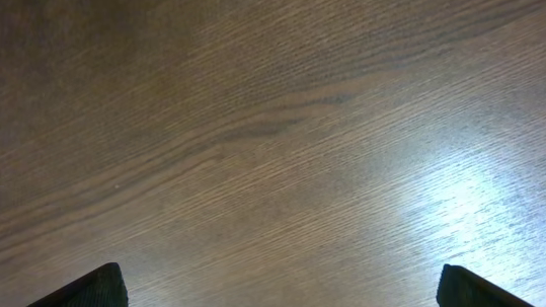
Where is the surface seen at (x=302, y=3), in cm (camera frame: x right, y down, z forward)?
(1.9, -9.7, 21.3)

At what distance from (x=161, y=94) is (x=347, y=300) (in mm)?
217

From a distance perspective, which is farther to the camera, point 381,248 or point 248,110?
point 381,248

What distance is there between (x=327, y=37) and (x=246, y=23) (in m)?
0.054

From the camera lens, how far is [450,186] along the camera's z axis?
24.1cm

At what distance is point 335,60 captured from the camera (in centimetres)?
22.1

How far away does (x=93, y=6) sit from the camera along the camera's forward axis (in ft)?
0.715

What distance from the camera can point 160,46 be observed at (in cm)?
22.3

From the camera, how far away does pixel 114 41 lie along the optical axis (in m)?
0.223

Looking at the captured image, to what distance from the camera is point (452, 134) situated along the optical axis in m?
0.231

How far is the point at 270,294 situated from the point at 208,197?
0.320ft

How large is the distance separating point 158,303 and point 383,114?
23.4cm

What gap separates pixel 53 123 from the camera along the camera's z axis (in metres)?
0.238

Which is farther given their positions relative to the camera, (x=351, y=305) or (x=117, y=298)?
(x=351, y=305)

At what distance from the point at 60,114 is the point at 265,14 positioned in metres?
0.160

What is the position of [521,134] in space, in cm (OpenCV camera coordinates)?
(17.9, -1.4, 22.9)

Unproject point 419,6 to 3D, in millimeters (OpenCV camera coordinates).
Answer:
(96, -96, 211)

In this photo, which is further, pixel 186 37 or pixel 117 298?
pixel 186 37

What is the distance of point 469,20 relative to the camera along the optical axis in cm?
21.2

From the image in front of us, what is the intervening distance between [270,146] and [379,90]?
0.279 feet

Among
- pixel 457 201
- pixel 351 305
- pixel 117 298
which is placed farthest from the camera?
pixel 351 305

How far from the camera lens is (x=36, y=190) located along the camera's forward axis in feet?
0.826

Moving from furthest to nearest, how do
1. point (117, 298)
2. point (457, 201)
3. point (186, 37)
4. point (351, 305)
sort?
point (351, 305)
point (457, 201)
point (186, 37)
point (117, 298)
